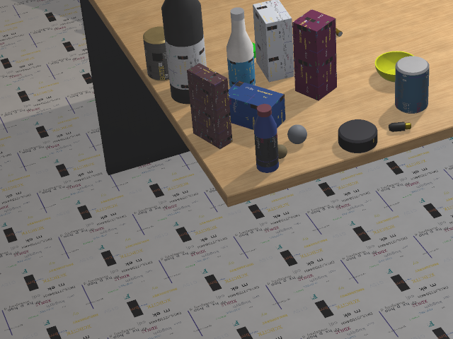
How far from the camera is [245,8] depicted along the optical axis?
3.327 metres

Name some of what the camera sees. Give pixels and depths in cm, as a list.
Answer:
- can (156, 54): 303.8 cm

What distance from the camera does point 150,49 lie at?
303.6 cm

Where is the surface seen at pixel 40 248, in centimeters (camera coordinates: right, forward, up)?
(-51.5, 362.8, -21.9)

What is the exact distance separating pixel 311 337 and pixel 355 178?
0.654 meters

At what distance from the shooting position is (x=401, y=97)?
2.897 m

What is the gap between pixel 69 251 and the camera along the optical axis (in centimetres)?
361.1

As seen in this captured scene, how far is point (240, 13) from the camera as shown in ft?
9.391

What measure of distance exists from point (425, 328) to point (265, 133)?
2.784ft

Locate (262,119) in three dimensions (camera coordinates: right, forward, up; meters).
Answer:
(0.074, 2.709, 0.105)

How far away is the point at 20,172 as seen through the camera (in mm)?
3910

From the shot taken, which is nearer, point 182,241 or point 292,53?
point 292,53

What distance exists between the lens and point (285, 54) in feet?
9.913

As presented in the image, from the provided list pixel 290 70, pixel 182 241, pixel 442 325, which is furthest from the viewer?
pixel 182 241

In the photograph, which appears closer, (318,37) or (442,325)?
(318,37)

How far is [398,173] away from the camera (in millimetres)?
3786

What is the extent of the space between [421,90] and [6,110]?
1.720 meters

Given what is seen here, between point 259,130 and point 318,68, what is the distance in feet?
0.941
